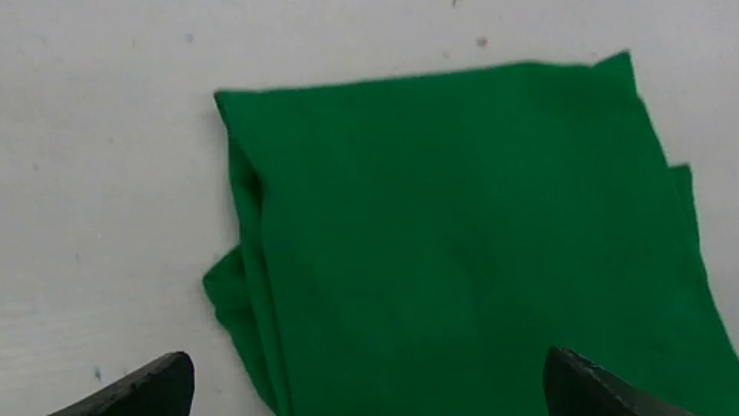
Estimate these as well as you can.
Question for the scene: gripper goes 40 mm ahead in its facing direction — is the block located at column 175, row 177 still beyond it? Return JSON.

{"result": null}

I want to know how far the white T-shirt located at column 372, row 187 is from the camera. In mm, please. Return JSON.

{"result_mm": null}

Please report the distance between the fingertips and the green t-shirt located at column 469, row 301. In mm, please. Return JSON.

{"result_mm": 140}

